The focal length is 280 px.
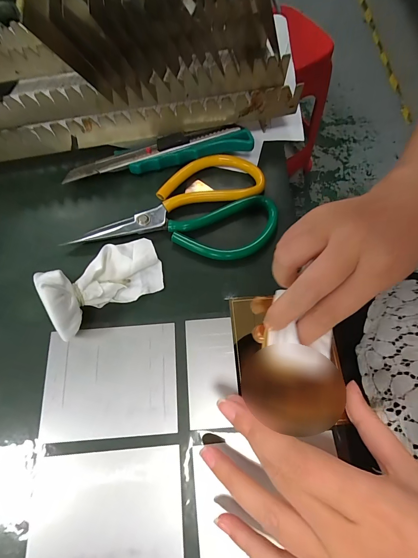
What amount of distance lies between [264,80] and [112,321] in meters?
0.275

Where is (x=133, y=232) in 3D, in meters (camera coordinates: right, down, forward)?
(-0.067, -0.041, 0.251)

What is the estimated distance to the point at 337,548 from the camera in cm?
13.6

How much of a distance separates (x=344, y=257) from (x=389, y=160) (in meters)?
1.291

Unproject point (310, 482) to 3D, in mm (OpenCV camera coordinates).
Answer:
(50, 101, 140)

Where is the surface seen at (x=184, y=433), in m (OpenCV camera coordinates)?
(-0.017, 0.110, 0.203)

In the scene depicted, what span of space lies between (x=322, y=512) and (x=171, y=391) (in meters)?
0.119

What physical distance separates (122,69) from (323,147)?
1.117 metres

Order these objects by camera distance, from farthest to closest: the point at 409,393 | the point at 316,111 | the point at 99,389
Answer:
the point at 316,111
the point at 409,393
the point at 99,389

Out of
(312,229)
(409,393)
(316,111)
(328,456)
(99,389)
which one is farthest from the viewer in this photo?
(316,111)

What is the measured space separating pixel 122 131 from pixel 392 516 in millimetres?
324

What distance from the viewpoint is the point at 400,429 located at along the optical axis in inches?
10.57

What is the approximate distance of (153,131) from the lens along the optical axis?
10.55 inches

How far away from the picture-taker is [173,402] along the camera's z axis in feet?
0.700

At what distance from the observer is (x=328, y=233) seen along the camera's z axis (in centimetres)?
18.1

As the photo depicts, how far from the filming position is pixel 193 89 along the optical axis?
0.909 ft

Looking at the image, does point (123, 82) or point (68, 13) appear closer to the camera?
point (68, 13)

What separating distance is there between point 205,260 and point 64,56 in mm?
193

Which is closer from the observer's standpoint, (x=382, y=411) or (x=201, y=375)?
(x=201, y=375)

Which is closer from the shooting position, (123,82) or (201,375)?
(201,375)

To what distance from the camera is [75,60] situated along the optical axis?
0.730ft

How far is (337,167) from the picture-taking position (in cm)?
114.7

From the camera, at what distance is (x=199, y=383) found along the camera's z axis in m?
0.218
